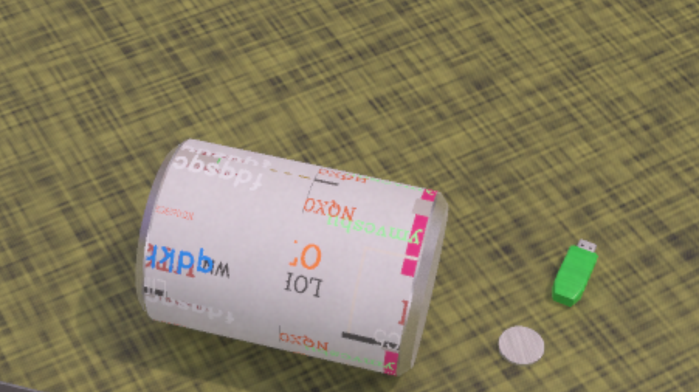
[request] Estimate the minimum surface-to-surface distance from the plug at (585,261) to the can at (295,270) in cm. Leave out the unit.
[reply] 5.2
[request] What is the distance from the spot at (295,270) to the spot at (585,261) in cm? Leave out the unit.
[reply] 14.6
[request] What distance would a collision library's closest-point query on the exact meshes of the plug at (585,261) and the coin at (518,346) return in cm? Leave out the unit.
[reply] 1.9
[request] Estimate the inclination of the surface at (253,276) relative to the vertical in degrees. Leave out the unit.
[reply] 35
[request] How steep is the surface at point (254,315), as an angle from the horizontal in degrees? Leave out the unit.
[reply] 81
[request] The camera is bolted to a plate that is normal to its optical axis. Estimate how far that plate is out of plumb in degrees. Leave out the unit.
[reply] 49
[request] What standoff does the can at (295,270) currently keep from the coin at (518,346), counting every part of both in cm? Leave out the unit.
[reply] 3.1
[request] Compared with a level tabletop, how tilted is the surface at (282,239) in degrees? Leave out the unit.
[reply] 29
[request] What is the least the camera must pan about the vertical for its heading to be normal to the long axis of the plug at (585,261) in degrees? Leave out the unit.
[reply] 66
